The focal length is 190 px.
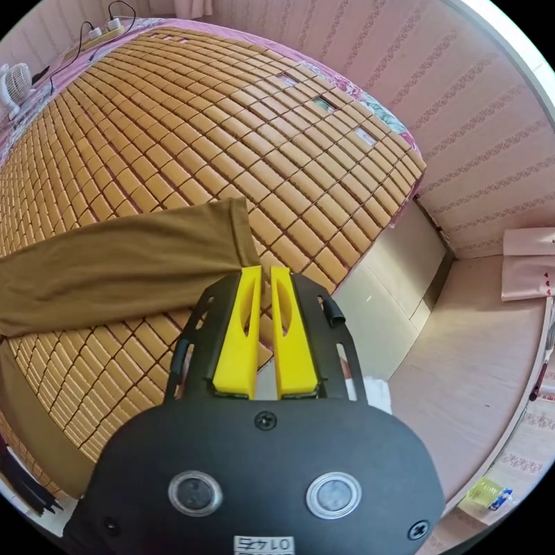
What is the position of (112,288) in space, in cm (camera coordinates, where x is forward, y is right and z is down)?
(14.2, -15.4, 1.2)

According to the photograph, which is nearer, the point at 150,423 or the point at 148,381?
the point at 150,423

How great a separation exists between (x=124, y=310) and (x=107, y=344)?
0.147 feet

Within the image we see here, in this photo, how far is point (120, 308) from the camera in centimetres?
14.1

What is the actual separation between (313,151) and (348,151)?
46 mm

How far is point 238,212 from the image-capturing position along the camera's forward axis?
0.163 metres

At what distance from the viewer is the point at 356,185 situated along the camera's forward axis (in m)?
0.187

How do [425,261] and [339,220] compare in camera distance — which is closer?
[339,220]

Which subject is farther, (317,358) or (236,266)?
(236,266)

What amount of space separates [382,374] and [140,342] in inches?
34.78

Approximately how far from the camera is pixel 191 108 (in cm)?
16.6

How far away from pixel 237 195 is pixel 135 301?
0.135 metres

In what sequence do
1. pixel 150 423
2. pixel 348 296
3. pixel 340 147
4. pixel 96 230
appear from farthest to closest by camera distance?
pixel 348 296
pixel 340 147
pixel 96 230
pixel 150 423

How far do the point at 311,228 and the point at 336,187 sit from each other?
0.183 ft

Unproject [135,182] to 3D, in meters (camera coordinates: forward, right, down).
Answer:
(0.153, -0.147, -0.098)

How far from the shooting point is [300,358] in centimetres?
6.8

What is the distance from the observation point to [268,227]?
17.0 cm

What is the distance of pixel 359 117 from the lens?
0.648 ft

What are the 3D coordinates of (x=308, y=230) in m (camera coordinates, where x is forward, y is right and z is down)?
(0.175, 0.029, -0.044)

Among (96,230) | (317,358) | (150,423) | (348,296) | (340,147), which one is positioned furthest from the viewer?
(348,296)

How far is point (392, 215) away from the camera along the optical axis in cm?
19.3

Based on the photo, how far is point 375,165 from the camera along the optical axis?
0.634 ft

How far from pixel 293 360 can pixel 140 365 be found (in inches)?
6.32
